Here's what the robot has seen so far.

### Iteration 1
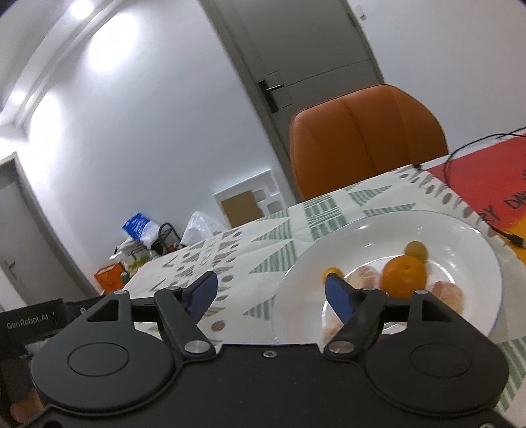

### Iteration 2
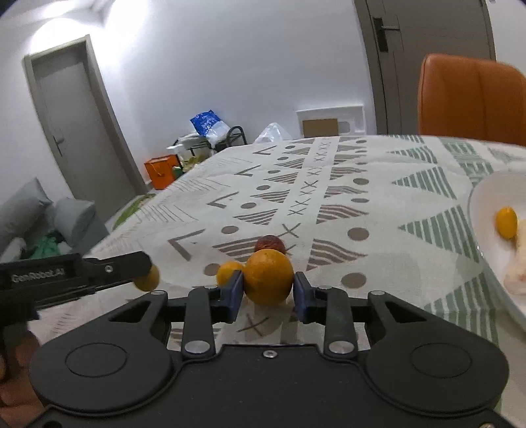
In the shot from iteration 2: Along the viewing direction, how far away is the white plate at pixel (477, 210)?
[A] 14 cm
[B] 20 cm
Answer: A
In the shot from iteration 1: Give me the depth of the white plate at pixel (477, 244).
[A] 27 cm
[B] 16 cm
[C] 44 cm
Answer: B
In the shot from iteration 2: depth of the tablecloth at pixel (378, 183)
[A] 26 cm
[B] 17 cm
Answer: A
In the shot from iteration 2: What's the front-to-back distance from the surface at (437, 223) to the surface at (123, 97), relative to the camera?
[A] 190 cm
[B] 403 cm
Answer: A
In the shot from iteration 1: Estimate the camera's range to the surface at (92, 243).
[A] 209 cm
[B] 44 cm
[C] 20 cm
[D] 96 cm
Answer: A
